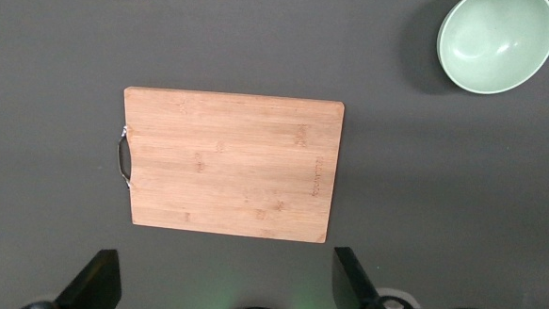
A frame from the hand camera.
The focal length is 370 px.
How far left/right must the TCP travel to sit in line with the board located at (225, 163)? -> Left 3.0 cm
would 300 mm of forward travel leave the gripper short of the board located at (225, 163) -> Yes
